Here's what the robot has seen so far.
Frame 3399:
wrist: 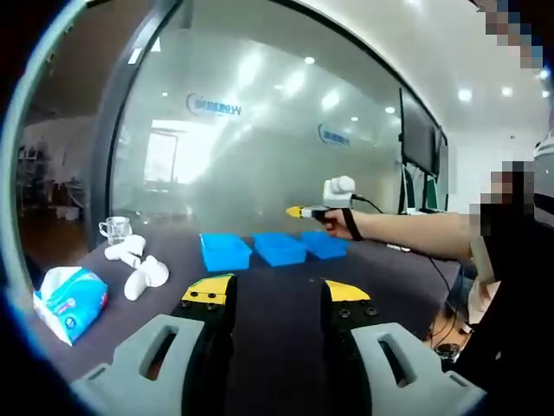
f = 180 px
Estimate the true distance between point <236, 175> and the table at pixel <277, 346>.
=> 0.638 m.
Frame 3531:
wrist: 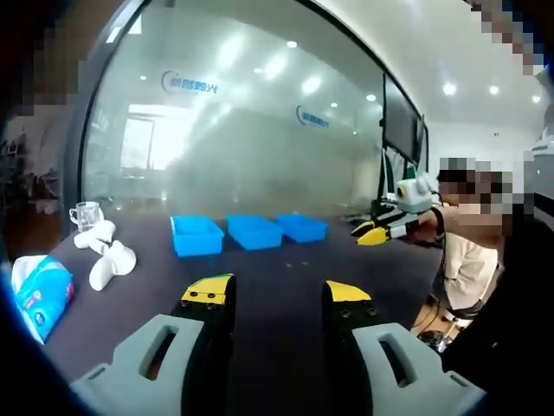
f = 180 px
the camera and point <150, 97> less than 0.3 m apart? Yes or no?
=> No.
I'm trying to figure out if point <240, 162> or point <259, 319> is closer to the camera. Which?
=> Point <259, 319>.
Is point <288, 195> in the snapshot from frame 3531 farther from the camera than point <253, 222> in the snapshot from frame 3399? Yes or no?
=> Yes.
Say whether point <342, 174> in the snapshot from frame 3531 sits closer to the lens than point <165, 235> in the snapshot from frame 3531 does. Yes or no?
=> No.
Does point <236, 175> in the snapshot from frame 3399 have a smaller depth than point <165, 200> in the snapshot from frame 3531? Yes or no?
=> No.
